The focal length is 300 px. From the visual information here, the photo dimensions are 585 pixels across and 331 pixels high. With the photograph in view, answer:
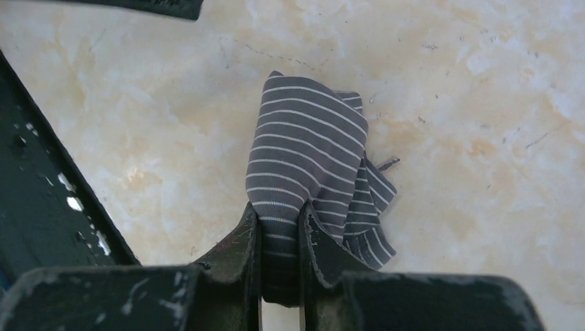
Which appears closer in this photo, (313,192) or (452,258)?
(313,192)

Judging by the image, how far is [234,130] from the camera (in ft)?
0.628

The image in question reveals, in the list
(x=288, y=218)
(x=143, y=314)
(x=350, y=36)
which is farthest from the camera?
(x=350, y=36)

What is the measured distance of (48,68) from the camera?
0.206m

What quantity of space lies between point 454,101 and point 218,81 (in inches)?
5.97

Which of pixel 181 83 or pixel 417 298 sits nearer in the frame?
pixel 417 298

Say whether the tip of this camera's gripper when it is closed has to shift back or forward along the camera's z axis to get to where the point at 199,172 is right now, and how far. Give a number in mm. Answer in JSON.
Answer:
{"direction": "forward", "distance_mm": 40}

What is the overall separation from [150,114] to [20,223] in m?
0.107

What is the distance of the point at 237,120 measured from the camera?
0.192m

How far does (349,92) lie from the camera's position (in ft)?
0.611

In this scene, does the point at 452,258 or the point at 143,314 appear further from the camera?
the point at 452,258

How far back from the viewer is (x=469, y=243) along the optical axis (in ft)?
0.568

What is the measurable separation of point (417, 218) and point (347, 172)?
0.061 meters

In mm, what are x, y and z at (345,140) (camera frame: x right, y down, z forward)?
(26, -13, 147)

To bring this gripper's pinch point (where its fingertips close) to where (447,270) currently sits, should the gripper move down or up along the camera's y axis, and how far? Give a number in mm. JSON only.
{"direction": "down", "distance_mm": 39}

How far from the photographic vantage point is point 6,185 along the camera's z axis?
19.2 centimetres

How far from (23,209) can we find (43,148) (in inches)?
1.60

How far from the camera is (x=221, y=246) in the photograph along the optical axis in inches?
3.60

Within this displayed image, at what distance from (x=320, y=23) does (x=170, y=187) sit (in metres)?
0.145

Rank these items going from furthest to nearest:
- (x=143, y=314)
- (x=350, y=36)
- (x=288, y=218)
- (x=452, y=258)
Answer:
(x=350, y=36) → (x=452, y=258) → (x=288, y=218) → (x=143, y=314)

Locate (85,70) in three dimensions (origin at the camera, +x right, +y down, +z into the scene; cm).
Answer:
(-14.3, -6.7, 20.4)

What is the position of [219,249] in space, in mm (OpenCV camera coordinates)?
(-22, 24, 87)

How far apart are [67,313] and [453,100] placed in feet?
0.679

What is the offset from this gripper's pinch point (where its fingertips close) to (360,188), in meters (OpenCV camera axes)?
(0.041, -0.009, 0.013)

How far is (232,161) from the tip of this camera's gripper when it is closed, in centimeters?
5.7

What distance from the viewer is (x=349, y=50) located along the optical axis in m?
0.194

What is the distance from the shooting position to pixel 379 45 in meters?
0.194
